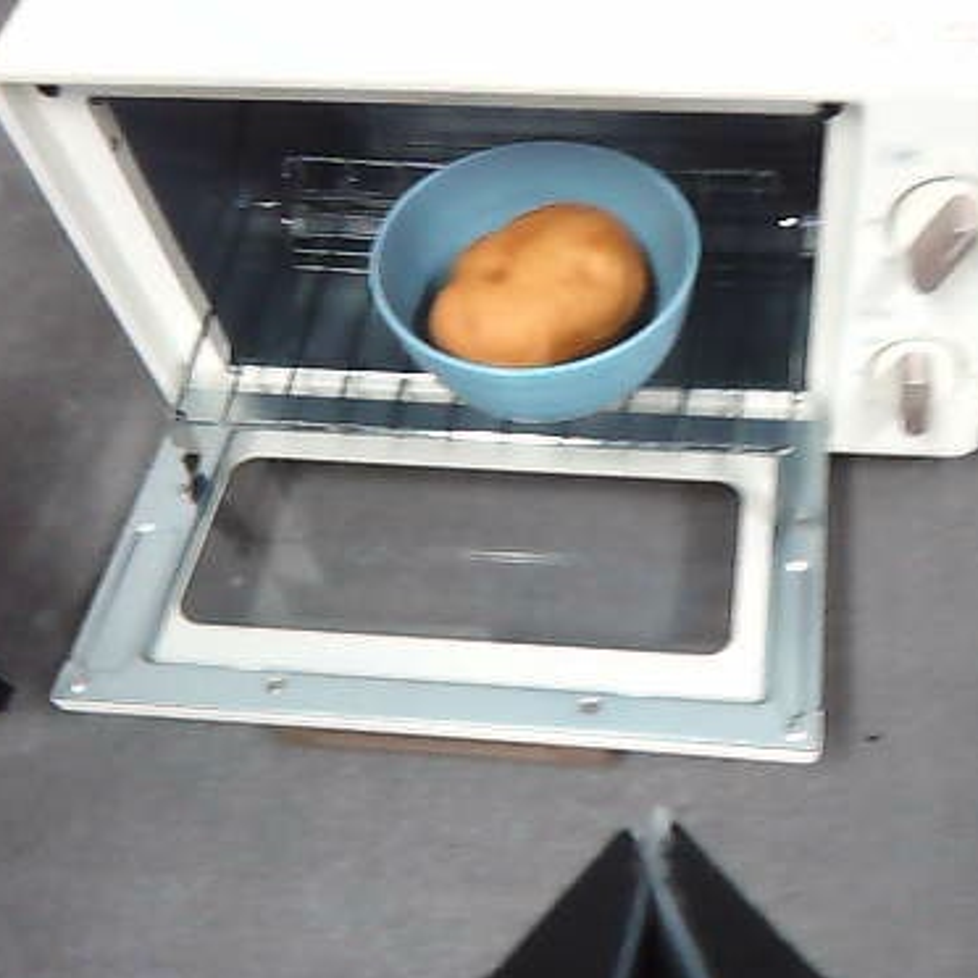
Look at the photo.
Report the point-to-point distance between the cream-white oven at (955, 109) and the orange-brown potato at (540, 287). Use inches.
5.9 inches.
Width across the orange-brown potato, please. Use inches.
2.2 inches.
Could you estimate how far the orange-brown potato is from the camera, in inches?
16.7 inches.
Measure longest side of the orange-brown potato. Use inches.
3.4 inches.
